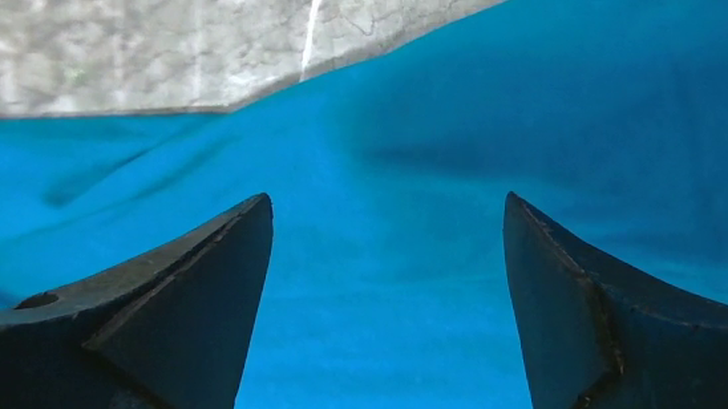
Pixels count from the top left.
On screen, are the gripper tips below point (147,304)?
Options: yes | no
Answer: no
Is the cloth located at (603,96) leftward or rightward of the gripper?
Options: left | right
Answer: right
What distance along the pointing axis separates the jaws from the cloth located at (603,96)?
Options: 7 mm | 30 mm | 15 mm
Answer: 30 mm
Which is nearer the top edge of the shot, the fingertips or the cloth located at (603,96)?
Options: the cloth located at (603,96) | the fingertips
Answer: the cloth located at (603,96)
